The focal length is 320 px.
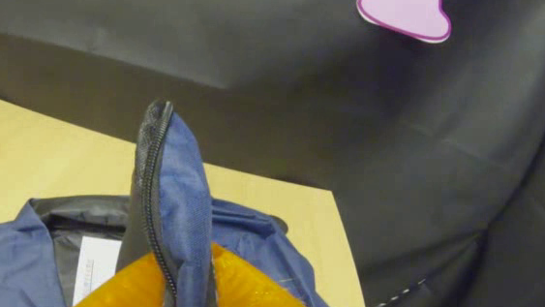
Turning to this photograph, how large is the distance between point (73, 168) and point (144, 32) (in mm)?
295

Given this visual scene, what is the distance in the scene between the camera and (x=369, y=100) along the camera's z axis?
1.702 ft

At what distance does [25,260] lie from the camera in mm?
268

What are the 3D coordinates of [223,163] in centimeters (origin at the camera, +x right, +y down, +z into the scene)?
(-9.5, 2.1, 61.7)

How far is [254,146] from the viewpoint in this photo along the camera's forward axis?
590 millimetres

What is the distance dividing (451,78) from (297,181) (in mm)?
368

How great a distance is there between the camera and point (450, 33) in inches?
17.37

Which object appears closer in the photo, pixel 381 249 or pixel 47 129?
pixel 47 129

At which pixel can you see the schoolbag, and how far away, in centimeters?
(10, 269), 24.5 centimeters

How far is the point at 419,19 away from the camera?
0.43 meters

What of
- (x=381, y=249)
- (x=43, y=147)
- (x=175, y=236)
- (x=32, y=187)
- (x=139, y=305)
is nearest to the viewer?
(x=139, y=305)

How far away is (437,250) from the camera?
2.099ft

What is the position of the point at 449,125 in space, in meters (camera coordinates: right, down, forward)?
(0.332, -0.050, 0.521)

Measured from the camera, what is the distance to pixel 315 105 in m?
0.53

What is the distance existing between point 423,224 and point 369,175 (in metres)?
0.19

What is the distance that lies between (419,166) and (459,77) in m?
0.20

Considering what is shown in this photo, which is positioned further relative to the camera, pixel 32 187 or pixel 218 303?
pixel 32 187

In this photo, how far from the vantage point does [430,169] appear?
0.57 m
